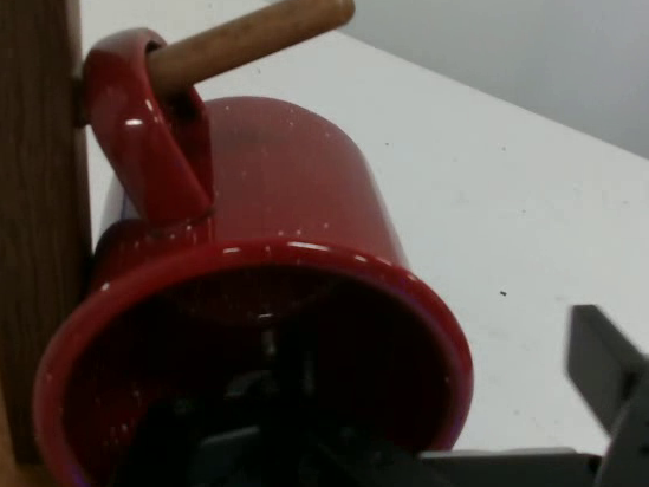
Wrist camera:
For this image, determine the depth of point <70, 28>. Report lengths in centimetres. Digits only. 14.5
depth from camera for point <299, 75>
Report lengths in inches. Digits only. 19.5
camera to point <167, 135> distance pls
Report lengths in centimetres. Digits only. 15.2
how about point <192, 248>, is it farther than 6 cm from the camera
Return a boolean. True
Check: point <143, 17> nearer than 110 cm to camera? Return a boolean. True
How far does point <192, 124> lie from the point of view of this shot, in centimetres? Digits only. 18.8
